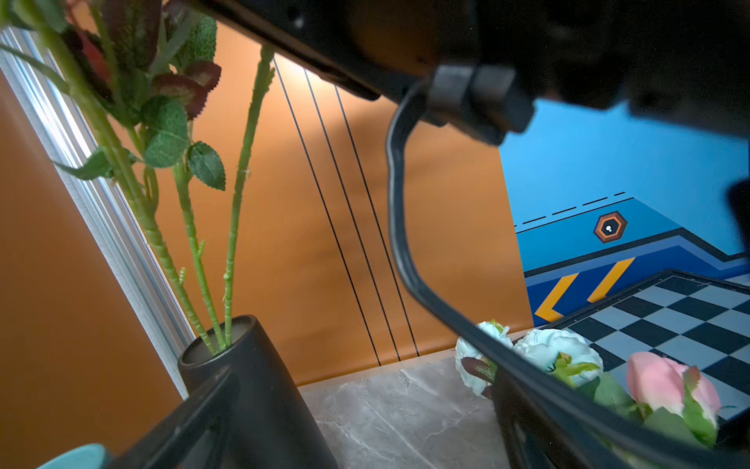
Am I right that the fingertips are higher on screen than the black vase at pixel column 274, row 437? yes
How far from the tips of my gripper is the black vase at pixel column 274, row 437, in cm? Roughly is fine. 18
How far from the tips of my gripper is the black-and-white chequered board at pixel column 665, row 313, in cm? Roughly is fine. 43
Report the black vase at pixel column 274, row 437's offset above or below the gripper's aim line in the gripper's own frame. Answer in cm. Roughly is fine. down: 15
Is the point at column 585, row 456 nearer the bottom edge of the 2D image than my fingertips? yes
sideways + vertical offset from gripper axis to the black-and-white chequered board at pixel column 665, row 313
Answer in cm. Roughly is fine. right: 36, down: 14
